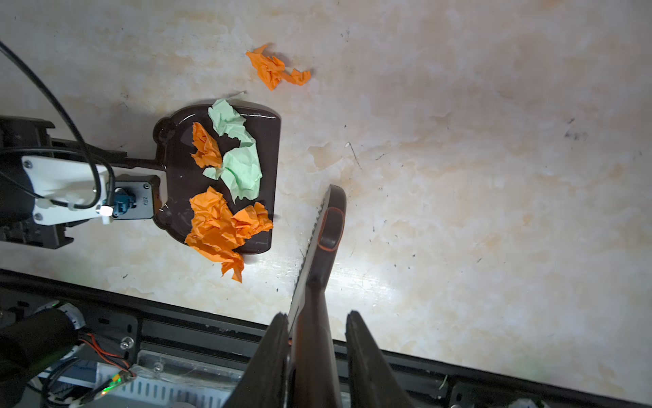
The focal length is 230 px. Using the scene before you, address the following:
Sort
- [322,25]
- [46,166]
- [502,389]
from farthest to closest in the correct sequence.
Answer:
[502,389], [322,25], [46,166]

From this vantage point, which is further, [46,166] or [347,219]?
[347,219]

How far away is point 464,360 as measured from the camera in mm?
296

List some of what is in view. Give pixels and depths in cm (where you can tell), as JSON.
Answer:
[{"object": "paper scraps", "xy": [226, 226], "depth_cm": 28.7}, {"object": "brush", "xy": [326, 230]}, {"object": "dustpan", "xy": [174, 155], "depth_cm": 28.5}, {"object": "loose orange scrap", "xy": [273, 70], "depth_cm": 26.3}, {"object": "bench", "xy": [458, 176], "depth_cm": 28.0}]

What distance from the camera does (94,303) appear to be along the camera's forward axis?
0.302 metres

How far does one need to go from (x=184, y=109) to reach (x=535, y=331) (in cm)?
51.0

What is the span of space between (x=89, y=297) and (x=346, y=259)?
0.349 m

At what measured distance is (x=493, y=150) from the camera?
277 millimetres

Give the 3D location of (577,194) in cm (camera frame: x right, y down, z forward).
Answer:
(31.6, 0.1, 27.6)

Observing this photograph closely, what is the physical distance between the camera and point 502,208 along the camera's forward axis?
281mm

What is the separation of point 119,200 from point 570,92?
18.96 inches

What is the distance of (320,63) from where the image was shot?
0.908ft

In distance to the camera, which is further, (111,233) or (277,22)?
(111,233)

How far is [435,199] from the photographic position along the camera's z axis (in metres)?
0.283

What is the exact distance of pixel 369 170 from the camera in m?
0.283

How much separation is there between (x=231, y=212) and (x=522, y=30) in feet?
1.320

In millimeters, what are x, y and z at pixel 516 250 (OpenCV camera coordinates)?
(248, 65, 284)

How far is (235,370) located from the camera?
1.000ft
